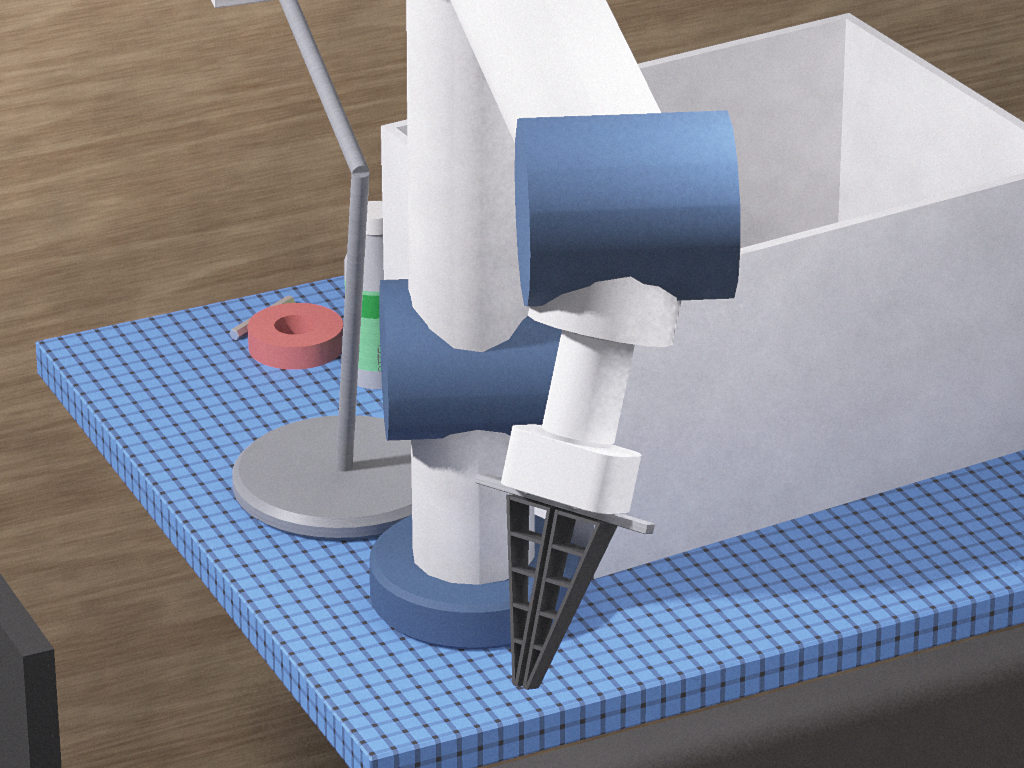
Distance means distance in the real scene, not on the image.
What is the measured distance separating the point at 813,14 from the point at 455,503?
42.90 inches

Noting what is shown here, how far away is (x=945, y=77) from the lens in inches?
122.53

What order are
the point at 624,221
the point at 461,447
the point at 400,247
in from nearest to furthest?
1. the point at 624,221
2. the point at 461,447
3. the point at 400,247

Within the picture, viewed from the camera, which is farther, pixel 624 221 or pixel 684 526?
pixel 684 526

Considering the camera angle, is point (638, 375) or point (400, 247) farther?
point (400, 247)

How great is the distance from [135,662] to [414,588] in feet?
3.192

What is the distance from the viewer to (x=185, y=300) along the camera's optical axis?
11.899ft

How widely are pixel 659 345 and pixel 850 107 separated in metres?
0.892

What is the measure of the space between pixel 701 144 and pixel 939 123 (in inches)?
31.73

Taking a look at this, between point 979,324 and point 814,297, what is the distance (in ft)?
0.499

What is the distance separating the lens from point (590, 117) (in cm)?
237.2

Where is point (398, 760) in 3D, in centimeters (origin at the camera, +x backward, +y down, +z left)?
(-273.5, 24.1, 7.3)

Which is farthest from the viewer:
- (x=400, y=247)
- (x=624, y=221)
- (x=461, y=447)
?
(x=400, y=247)

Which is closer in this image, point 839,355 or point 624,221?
point 624,221

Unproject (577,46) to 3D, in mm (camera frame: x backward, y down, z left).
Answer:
(-2428, -192, -37)

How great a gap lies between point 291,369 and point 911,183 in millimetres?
483

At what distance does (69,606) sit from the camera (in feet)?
12.180

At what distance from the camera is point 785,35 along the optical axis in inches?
125.34

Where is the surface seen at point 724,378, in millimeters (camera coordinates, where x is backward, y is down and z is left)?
(-2901, -4, -144)

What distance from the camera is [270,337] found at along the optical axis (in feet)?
10.461

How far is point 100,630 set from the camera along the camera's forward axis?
3.738m

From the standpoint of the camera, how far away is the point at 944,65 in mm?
3869

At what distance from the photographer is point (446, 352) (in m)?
2.755
